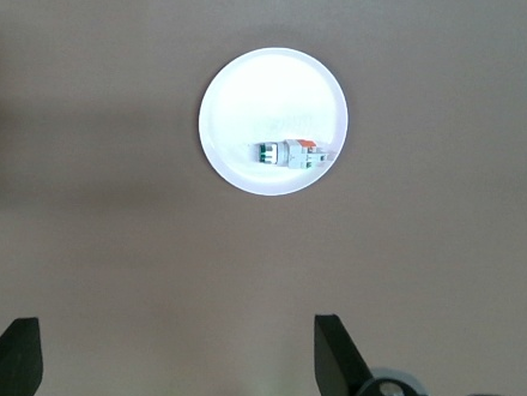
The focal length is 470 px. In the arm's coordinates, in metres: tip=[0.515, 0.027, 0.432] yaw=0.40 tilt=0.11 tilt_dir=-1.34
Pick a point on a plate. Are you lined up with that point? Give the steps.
Plate: pixel (273, 94)
Going straight down, the gripper lands at: (202, 129)
Error right in the picture ≈ 0.088 m
Error up in the picture ≈ 0.042 m
Picture right, in the arm's axes = (cos(yaw), sin(yaw)) = (cos(0.40), sin(0.40)) = (0.921, 0.389)
Picture up, in the arm's axes = (-sin(yaw), cos(yaw)) = (-0.389, 0.921)
Move = error right × picture right + error up × picture up = 0.088 × (0.921, 0.389) + 0.042 × (-0.389, 0.921) = (0.065, 0.073) m
Target = tip + move = (0.515, 0.027) + (0.065, 0.073) = (0.580, 0.100) m
Length of the move = √(0.065² + 0.073²) = 0.098 m
Lined up (within 0.02 m)? 0.098 ≥ 0.02, so no
